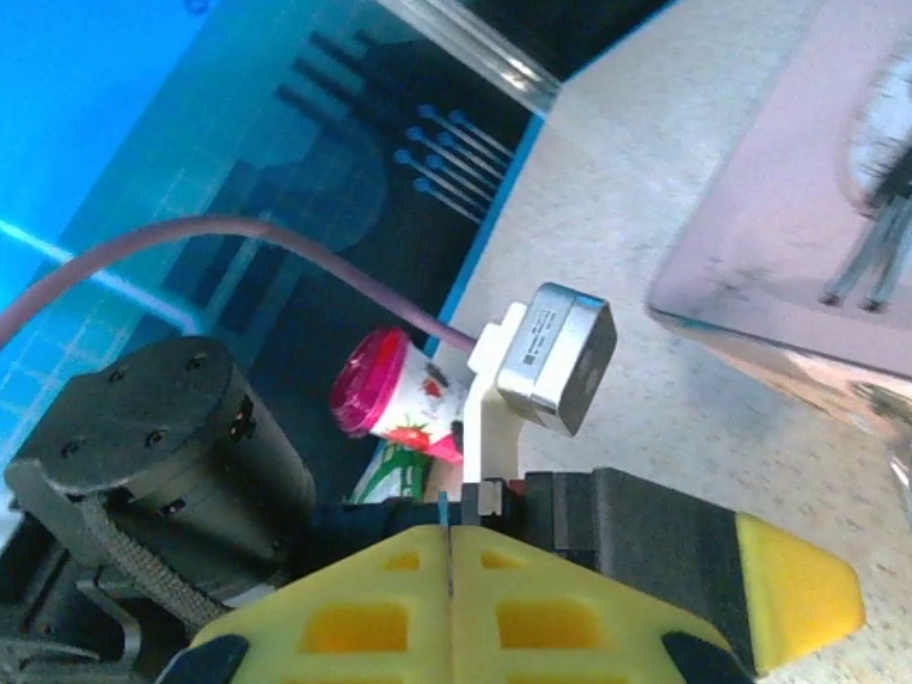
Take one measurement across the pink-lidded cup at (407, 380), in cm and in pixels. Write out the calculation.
Physical size ≈ 7.6 cm
Edges: (392, 441), (416, 348)
Size in the image = √((416 - 392)² + (441 - 348)²) = 96 px
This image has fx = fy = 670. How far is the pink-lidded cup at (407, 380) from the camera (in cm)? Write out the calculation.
Depth = focal length × physical size / size in the image = 670 × 7.6 / 96 = 53.0 cm
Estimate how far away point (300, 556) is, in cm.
19.9
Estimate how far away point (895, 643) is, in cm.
21.8
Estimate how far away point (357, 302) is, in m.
0.81
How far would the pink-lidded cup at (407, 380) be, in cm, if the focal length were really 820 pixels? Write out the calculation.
Depth = focal length × physical size / size in the image = 820 × 7.6 / 96 = 64.9 cm
